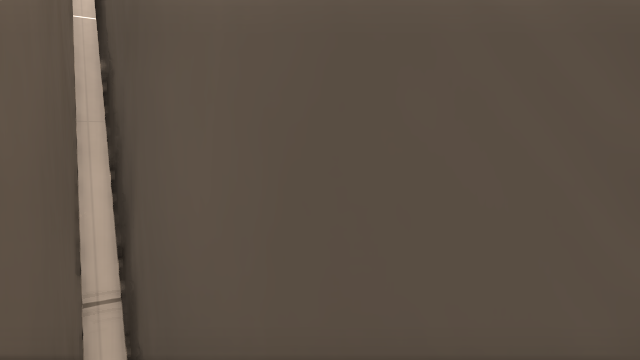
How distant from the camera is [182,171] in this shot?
0.783 feet

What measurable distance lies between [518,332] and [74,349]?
67.8 centimetres

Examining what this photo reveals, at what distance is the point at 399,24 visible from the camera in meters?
0.069

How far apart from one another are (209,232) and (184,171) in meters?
0.059

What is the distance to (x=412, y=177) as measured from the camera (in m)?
0.068

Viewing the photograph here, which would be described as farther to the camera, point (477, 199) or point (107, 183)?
point (107, 183)

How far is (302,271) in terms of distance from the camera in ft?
0.347

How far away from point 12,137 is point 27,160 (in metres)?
0.050

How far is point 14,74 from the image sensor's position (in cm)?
21.4

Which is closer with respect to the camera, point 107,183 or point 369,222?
point 369,222

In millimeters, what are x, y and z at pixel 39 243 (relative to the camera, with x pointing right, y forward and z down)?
(-191, 273, 43)

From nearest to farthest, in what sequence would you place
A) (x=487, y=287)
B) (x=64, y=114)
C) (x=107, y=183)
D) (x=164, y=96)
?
(x=487, y=287)
(x=164, y=96)
(x=64, y=114)
(x=107, y=183)

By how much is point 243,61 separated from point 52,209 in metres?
0.331

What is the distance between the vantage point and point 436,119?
0.205 feet

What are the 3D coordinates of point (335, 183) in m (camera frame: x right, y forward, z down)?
(0.003, 0.089, 0.001)

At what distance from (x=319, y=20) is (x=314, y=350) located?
8.1 centimetres

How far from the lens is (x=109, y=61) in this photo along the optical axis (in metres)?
0.890

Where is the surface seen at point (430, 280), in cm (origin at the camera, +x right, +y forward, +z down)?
(1.8, 6.5, 1.6)

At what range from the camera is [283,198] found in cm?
11.4

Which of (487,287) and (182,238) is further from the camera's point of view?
(182,238)

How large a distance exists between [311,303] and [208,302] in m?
0.113

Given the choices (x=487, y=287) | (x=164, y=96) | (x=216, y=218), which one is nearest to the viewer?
(x=487, y=287)

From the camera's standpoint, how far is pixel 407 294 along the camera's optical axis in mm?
70
